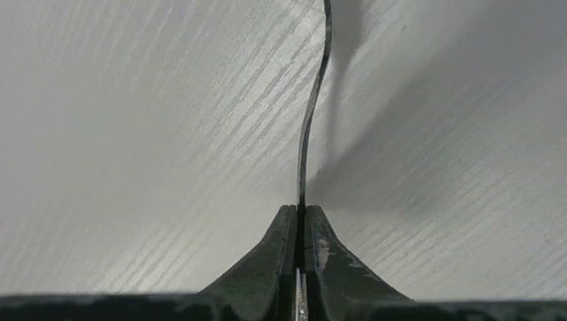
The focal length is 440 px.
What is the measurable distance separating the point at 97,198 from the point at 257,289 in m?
0.128

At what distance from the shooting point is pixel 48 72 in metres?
0.168

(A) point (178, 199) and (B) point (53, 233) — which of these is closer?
(A) point (178, 199)

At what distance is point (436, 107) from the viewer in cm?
12.9

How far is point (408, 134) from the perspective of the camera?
0.444ft

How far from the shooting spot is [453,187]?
13.7cm

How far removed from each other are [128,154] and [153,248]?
0.137 feet

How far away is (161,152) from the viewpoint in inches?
6.53

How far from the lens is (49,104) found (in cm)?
17.4

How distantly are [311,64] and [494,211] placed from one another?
75mm

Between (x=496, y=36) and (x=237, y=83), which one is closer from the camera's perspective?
(x=496, y=36)

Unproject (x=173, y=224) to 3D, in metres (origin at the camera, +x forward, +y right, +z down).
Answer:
(0.177, -0.044, 0.026)

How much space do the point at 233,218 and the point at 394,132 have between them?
7.0cm

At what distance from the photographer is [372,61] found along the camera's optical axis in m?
0.131

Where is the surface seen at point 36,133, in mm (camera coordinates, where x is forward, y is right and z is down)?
(181, -100, -11)

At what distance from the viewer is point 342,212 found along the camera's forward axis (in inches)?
5.99

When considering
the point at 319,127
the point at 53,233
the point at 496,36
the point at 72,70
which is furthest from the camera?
the point at 53,233

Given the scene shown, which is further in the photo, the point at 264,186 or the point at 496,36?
the point at 264,186

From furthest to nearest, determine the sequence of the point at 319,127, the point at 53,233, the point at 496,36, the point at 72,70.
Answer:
the point at 53,233
the point at 72,70
the point at 319,127
the point at 496,36

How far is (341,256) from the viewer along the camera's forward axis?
97 mm

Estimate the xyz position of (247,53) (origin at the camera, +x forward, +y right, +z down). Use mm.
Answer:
(142, -11, -35)

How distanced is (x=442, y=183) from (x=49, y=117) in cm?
15.1

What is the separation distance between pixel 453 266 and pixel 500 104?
58mm
